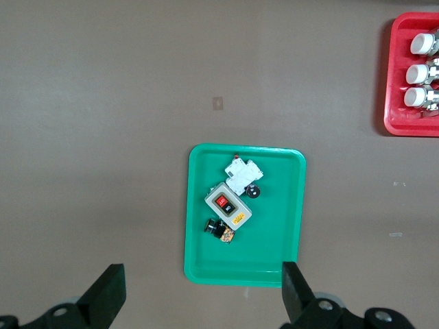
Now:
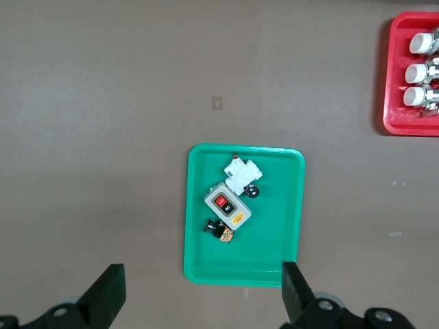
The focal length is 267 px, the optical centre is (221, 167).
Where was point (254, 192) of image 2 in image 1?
[254, 193]
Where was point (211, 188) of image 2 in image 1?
[212, 188]
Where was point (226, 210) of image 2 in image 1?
[226, 210]
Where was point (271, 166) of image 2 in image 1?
[271, 166]
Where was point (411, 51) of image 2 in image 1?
[412, 52]
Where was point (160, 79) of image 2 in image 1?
[161, 79]
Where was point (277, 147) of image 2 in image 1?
[278, 147]
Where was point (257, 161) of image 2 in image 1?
[258, 161]
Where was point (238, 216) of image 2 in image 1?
[238, 216]
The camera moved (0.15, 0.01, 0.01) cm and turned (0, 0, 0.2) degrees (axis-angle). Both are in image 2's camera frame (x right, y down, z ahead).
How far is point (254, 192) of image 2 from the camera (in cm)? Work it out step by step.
In image 1: (254, 193)
Lens distortion: small
Without the rotation = (254, 193) rotated by (0, 0, -0.2) degrees = (254, 193)
Disparity in y = 193 − 192 = 1 px, too small to triangulate
Estimated depth ≈ 58.3 cm
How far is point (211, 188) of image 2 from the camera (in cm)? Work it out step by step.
In image 1: (212, 188)
Lens distortion: small
Without the rotation = (212, 188) rotated by (0, 0, -0.2) degrees = (212, 188)
Disparity in x = 212 − 211 = 1 px, too small to triangulate
Estimated depth ≈ 61.4 cm
